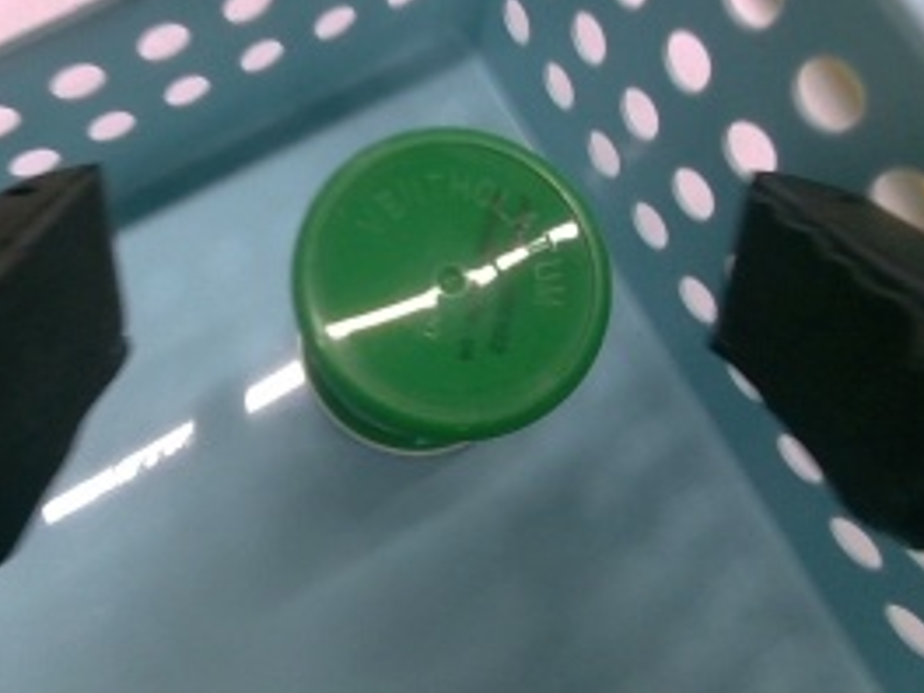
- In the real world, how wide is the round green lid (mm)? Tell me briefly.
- About 38 mm, judging by the image.
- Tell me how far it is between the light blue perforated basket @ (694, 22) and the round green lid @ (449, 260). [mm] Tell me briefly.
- Just about 45 mm.
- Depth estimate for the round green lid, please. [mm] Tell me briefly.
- Estimated at 94 mm.
